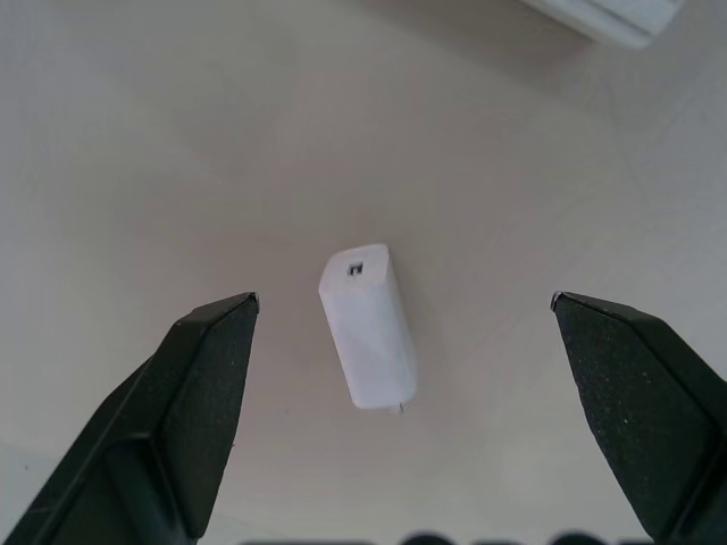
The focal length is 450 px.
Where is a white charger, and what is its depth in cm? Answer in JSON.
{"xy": [366, 327], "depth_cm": 14.6}
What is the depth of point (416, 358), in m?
0.172
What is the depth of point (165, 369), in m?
0.067
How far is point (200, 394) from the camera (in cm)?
7.0
